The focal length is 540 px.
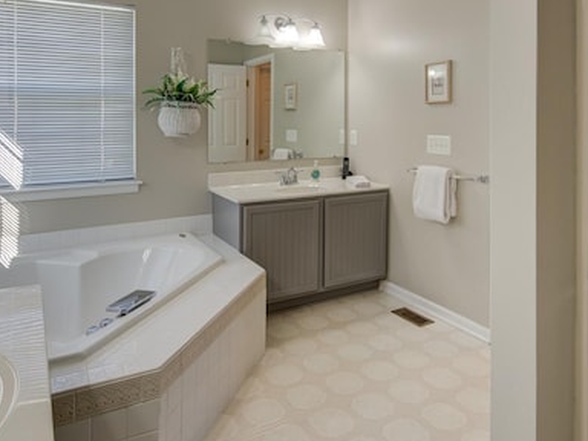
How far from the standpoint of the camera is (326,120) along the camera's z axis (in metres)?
4.51

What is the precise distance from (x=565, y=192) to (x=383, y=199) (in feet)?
9.90

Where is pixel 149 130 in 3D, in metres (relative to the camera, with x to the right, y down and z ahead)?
(-0.98, -0.61, 3.80)

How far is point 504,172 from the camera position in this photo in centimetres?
121

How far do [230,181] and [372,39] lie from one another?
1.56 metres

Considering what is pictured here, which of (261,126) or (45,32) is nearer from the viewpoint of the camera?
(45,32)

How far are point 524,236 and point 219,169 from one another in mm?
3142

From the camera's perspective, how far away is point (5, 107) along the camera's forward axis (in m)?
3.36

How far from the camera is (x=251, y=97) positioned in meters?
4.17

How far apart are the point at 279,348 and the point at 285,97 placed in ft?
6.68

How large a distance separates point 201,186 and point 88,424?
2.43 m

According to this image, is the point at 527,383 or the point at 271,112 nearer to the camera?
the point at 527,383

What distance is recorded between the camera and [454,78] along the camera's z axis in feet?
11.4

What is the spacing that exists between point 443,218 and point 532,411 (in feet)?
7.97

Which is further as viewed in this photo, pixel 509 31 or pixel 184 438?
pixel 184 438

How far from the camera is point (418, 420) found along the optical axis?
239 cm

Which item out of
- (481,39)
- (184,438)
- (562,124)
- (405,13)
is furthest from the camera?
(405,13)

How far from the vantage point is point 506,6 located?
1198 mm

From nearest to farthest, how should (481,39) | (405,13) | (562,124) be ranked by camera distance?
(562,124) → (481,39) → (405,13)

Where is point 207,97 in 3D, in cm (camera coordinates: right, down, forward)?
(-59, -85, 384)

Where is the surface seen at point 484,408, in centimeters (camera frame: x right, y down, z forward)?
(91, 89, 248)

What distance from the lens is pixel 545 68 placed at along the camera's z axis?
1127mm

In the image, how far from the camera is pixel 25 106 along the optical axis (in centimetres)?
341
